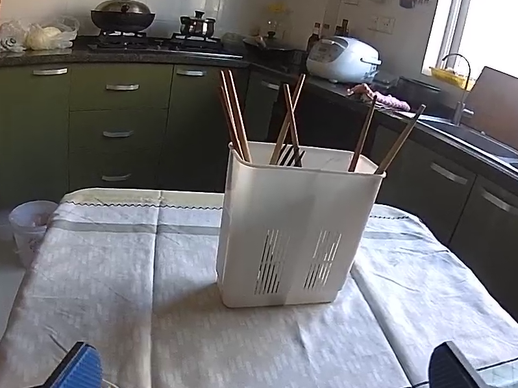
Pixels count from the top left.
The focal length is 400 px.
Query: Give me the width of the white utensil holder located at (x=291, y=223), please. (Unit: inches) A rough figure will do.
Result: 5 in.
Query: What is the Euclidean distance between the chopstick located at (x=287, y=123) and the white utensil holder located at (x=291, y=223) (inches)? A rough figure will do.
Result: 4 in.
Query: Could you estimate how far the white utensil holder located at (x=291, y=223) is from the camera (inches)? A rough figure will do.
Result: 14 in.
